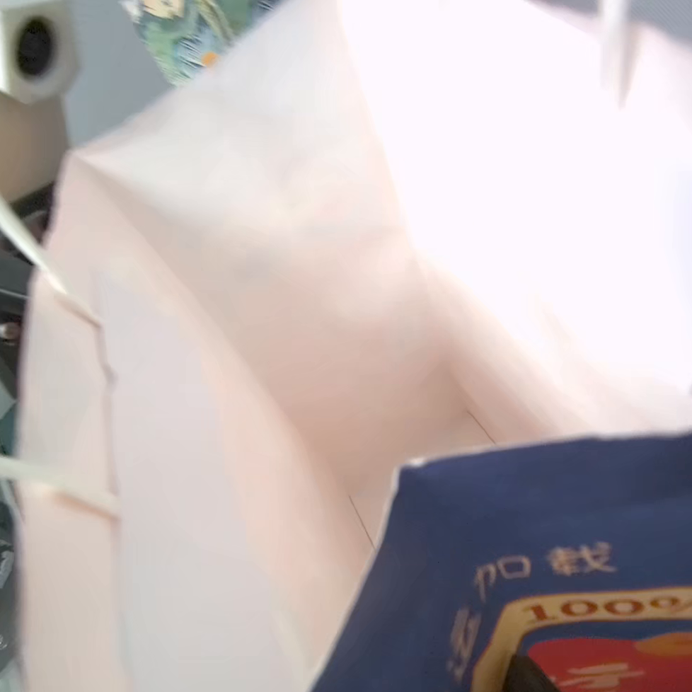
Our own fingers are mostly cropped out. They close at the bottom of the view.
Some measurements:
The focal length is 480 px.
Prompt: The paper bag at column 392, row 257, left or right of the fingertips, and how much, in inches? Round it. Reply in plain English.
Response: Maybe 1 inch to the right.

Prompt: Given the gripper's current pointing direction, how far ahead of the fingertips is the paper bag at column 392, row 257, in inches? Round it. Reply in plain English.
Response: Roughly 7 inches.

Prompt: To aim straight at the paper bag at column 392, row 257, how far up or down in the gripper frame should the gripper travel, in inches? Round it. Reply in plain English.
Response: Target offset 2 inches up.

